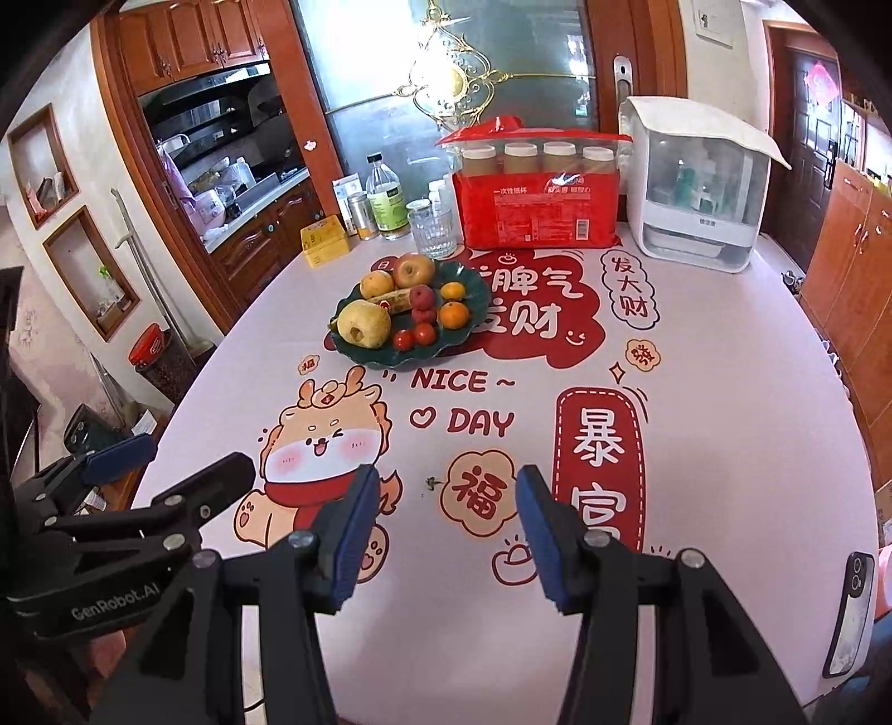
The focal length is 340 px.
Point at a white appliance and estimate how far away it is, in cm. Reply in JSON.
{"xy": [696, 184], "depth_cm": 38.0}
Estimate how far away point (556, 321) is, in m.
0.446
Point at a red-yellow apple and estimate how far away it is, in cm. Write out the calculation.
Position in the image: (414, 271)
Opposite edges: (392, 274), (434, 266)
Apparent size = √((434 − 392)² + (274 − 266)²) = 43 px
True size ≈ 6.6 cm
Depth = focal length × true size / apparent size = 340 × 6.6 / 43 = 52.2 cm
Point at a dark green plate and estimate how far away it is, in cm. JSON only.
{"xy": [471, 327], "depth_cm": 44.1}
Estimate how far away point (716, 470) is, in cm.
27.0
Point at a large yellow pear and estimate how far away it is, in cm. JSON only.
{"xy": [364, 323], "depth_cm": 42.4}
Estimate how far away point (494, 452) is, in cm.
34.2
